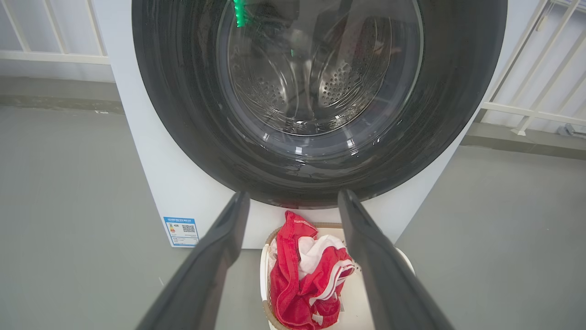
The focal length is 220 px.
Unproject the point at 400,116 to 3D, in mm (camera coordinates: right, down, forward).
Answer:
(181, -101, 378)

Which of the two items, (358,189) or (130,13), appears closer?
(130,13)

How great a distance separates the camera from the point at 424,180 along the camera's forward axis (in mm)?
497

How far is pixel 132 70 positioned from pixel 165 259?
1.591ft

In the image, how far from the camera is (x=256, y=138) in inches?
16.38

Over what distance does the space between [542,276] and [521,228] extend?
22.9 centimetres

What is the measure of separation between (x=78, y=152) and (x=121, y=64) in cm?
84.9

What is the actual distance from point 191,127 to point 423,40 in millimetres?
376

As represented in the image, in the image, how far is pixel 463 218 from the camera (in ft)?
2.845

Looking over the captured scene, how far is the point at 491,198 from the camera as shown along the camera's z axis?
99.5 cm

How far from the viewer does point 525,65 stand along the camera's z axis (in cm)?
126.8

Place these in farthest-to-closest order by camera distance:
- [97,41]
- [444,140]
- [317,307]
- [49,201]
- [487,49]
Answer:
[97,41] → [49,201] → [317,307] → [444,140] → [487,49]

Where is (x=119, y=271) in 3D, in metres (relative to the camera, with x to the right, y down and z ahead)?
(-0.457, 0.249, 0.563)

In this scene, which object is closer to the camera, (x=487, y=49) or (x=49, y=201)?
(x=487, y=49)

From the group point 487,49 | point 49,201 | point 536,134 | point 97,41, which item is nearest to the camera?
point 487,49

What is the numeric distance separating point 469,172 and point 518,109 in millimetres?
742

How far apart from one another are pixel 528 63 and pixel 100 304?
2.224 meters

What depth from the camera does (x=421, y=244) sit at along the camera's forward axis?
0.740 meters

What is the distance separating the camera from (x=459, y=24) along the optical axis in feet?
0.933

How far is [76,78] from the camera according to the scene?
114.2 cm

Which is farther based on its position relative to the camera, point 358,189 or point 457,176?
point 457,176

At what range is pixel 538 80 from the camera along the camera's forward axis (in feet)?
4.282

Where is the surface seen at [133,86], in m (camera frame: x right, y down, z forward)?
(-0.267, -0.148, 0.359)
